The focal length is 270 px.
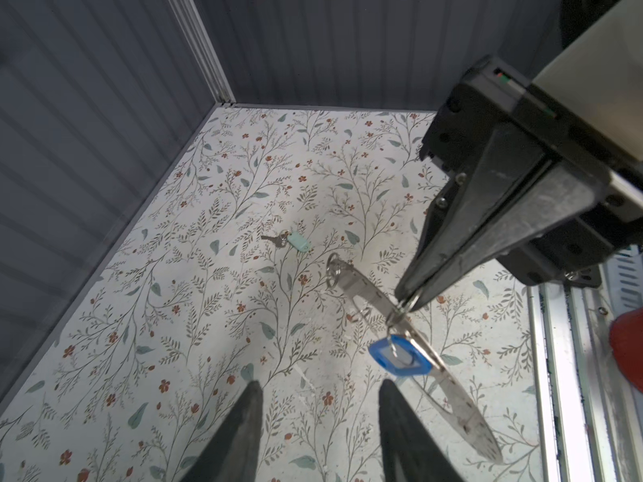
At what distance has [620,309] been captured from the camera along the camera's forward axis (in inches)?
13.63

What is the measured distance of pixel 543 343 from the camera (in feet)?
1.122

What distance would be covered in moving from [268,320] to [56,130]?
463 mm

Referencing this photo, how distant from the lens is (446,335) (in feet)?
1.191

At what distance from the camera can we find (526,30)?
49.2cm

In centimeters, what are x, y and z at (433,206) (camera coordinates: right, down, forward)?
(6.5, -1.8, 15.8)

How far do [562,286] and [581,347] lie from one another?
76 millimetres

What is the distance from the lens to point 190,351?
406 millimetres

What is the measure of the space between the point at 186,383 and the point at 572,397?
484 millimetres

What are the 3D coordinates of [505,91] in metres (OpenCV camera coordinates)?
(0.080, -0.060, 0.118)

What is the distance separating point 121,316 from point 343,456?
15.95 inches

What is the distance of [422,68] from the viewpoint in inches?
23.23

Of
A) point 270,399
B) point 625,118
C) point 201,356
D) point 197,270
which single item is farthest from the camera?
point 197,270

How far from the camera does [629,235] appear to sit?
0.118 metres

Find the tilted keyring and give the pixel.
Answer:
(463, 411)

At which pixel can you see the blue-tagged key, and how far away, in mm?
(400, 354), 132 mm

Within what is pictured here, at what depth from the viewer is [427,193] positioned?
0.483 m

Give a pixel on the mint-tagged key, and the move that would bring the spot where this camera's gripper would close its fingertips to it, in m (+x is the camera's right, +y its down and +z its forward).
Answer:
(295, 241), offset (-0.044, -0.050, 0.381)

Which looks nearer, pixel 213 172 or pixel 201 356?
pixel 201 356

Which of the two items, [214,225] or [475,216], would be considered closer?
[475,216]
